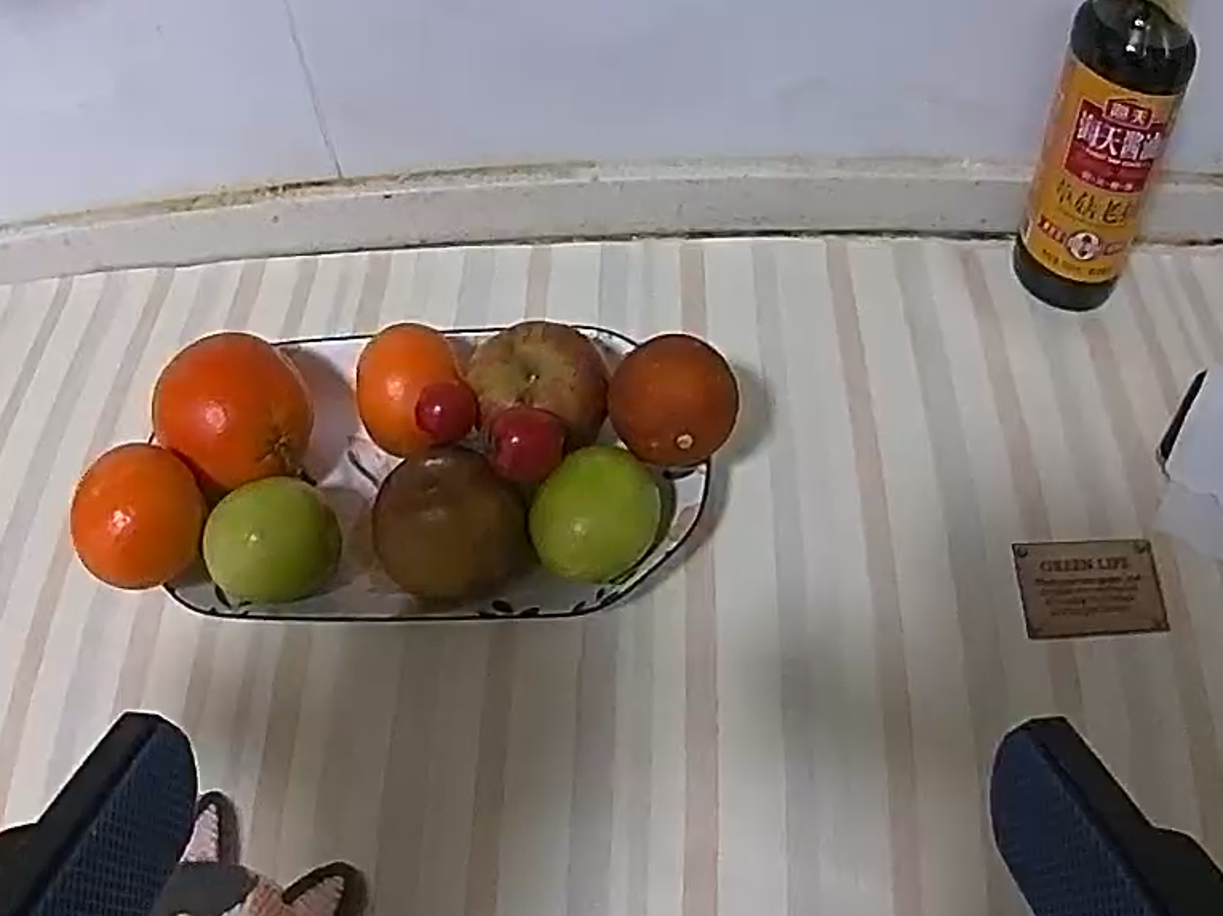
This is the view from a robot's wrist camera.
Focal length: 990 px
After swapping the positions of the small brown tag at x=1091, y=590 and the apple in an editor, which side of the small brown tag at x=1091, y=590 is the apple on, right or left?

right

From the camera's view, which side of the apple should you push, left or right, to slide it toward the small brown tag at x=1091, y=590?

left

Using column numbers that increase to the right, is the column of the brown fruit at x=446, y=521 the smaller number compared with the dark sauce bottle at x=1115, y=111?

yes

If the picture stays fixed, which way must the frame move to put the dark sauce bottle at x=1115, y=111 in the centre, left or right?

right

